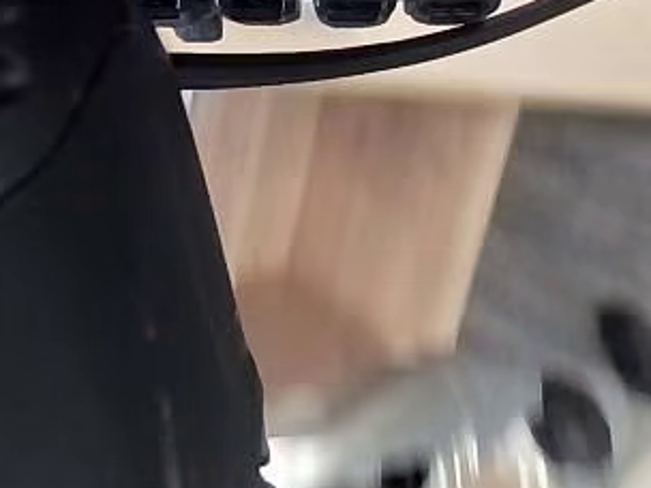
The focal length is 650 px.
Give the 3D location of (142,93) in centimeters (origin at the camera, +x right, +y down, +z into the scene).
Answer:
(-1.7, -1.4, 5.8)

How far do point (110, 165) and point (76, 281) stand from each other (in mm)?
10

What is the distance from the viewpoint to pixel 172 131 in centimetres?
6.4

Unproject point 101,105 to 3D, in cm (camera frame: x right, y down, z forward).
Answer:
(-1.9, -1.2, 5.4)

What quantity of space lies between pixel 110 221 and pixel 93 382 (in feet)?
0.05

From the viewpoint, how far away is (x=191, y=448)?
7.2 cm

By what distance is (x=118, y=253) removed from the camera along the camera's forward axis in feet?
0.19

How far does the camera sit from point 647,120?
2.618 feet

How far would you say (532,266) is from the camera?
0.94 m

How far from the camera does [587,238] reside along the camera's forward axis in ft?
2.86

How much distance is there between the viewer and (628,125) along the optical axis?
0.82 meters

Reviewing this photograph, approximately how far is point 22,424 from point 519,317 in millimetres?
956

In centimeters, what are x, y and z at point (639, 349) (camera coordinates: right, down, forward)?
(36.9, 12.1, 83.5)

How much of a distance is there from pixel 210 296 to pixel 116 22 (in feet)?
0.10

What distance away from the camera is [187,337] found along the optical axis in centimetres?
6.8

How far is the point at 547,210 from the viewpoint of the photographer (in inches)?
35.83

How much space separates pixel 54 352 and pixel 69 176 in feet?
0.05

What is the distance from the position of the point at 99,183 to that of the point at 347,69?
8.8cm
